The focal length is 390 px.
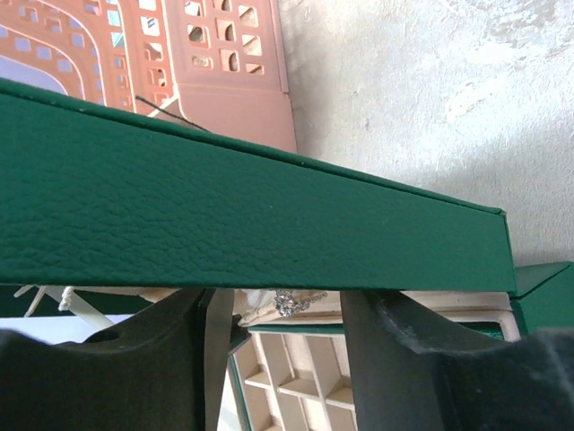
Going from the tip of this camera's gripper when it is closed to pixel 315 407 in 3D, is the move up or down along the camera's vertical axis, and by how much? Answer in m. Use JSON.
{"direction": "down", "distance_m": 0.108}

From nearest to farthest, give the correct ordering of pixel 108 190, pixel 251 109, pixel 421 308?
1. pixel 108 190
2. pixel 421 308
3. pixel 251 109

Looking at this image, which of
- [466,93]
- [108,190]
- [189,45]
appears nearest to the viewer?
[108,190]

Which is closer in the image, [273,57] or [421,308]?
[421,308]

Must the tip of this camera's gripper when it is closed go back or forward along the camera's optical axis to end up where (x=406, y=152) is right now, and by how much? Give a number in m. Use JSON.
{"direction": "forward", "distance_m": 0.072}

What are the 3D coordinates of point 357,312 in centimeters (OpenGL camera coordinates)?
(2.0, -2.7, -10.9)

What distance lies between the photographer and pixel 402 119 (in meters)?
0.221

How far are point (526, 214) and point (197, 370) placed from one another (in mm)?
160

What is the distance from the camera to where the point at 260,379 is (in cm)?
28.3

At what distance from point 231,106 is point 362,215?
191 mm

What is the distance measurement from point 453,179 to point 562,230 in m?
0.055

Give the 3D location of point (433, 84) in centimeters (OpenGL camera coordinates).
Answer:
(7.7, 6.8, -20.3)

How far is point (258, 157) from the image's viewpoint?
0.268 ft

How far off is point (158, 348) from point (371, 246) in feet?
0.172

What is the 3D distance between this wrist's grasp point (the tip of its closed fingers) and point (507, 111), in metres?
0.123

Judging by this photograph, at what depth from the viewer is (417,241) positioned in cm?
10.2

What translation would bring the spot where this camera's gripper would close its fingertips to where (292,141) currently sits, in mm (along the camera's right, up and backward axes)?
(5, 73, -143)

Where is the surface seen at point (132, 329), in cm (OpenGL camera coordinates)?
(-3.1, -2.3, -7.8)

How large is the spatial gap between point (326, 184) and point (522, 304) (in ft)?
0.260

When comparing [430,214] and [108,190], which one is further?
[430,214]

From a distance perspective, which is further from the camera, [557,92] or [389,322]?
[557,92]

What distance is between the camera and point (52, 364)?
41 mm

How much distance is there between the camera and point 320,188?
8.8 centimetres

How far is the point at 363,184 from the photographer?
9.6cm

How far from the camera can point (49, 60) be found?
1.563 ft

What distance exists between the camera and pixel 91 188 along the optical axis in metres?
0.063

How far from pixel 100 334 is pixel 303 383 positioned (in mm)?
214
